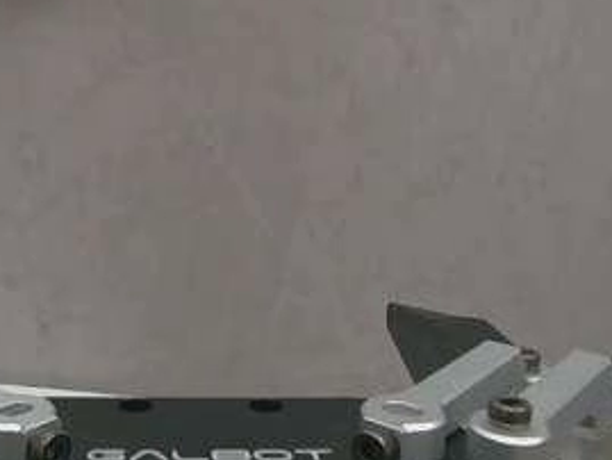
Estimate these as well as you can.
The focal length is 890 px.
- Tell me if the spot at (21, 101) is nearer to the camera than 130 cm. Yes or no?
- yes
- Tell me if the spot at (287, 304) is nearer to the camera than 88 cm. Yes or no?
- yes
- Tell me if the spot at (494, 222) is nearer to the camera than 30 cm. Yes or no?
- no
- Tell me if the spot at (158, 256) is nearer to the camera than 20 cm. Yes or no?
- no
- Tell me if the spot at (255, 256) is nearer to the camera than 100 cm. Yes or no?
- yes
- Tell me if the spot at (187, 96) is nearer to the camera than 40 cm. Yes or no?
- no
